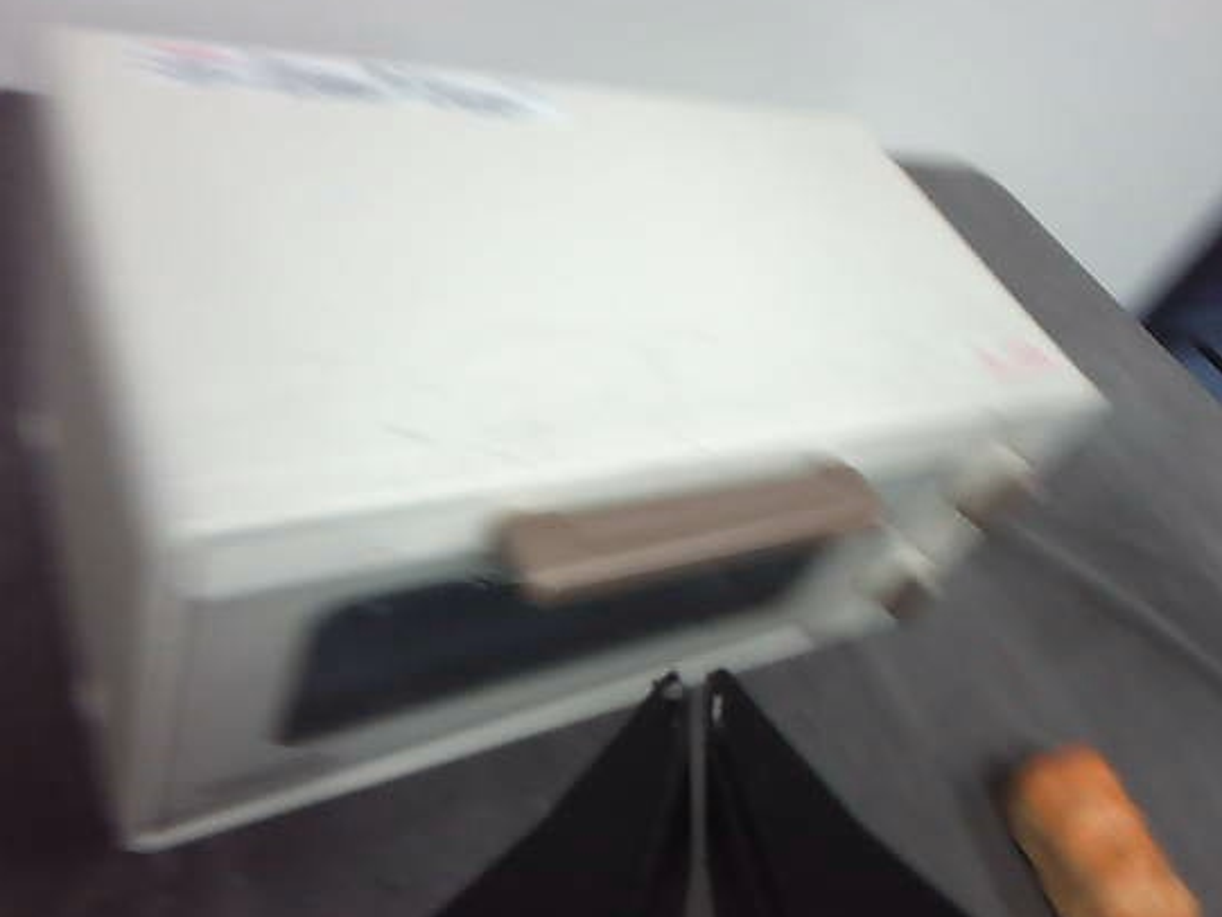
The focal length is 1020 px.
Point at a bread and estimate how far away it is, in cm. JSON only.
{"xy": [1101, 859], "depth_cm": 49.1}
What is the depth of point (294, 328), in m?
0.279
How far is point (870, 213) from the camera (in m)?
0.469
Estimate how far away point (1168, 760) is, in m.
0.615
